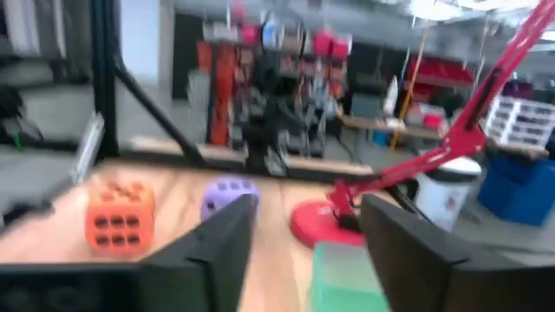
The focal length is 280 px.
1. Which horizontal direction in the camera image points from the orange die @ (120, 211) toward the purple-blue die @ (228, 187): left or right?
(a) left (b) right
(b)
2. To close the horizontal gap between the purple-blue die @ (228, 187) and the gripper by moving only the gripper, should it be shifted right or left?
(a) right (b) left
(b)
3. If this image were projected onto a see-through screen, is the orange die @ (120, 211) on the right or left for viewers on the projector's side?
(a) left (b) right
(a)
